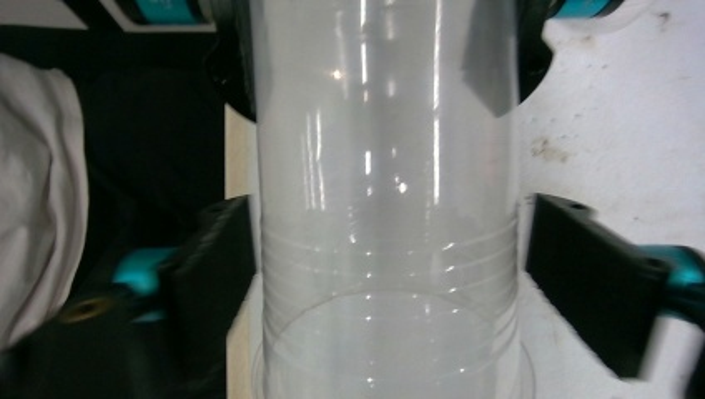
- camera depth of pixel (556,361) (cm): 19.0
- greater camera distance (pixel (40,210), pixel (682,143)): pixel (40,210)
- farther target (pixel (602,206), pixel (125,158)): pixel (125,158)
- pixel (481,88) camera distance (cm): 6.7
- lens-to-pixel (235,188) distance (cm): 20.7
